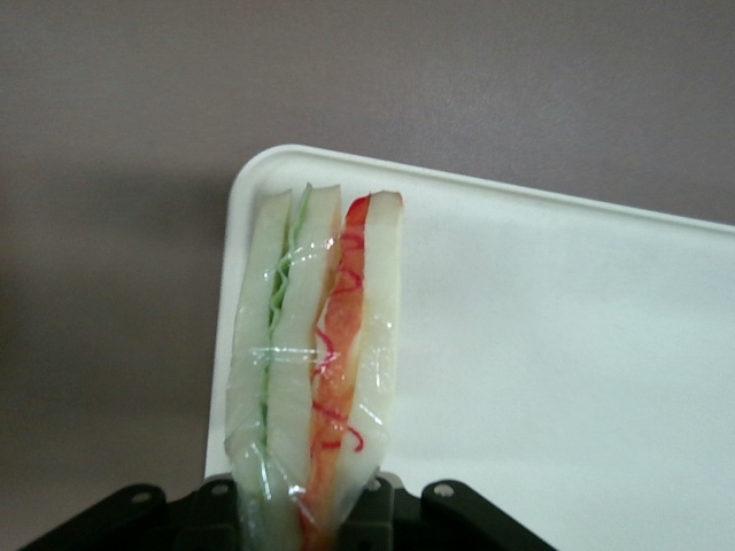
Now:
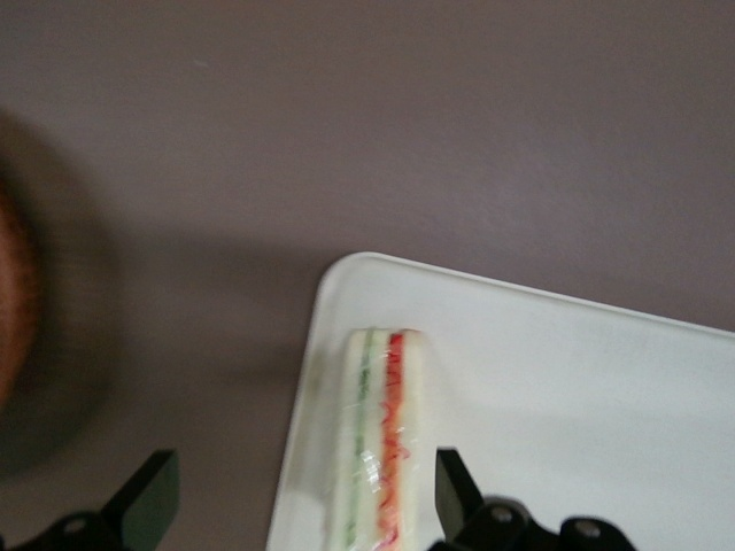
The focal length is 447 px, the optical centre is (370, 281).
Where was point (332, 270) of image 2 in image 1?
[244, 170]
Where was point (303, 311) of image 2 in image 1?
[214, 230]
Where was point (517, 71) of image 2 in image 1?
out of view
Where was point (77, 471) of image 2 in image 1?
out of view
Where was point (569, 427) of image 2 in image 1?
[558, 361]
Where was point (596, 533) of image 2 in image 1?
on the gripper
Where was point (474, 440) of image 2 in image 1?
[442, 381]
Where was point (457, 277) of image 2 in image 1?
[412, 174]
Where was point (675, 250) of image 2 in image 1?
[704, 124]
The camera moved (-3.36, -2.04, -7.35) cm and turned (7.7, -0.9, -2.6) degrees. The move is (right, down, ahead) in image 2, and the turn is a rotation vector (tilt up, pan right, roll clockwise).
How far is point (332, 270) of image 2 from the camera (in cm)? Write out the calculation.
Match in image 1: (244, 170)
Lens distortion: small
Corrected for the turn = (244, 170) rotated by (-7.7, 0.9, 2.6) degrees = (258, 227)
Shift in x = 258 - 332 = -74 px
Pixels from centre = 258 - 370 = -112 px
Depth = (focal length * move right - pixels from centre * move ahead) / shift = (447 * (-3.36) - (-112) * (-7.35)) / (-74) = (-1501.92 - 823.2) / (-74) = -2325.12 / (-74) = 31.4 cm
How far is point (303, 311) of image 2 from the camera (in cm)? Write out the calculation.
Match in image 1: (214, 230)
Lens distortion: small
Corrected for the turn = (214, 230) rotated by (-7.7, 0.9, 2.6) degrees = (224, 284)
Shift in x = 224 - 303 = -79 px
Pixels from centre = 224 - 370 = -146 px
Depth = (focal length * move right - pixels from centre * move ahead) / shift = (447 * (-3.36) - (-146) * (-7.35)) / (-79) = (-1501.92 - 1073.1) / (-79) = -2575.02 / (-79) = 32.6 cm
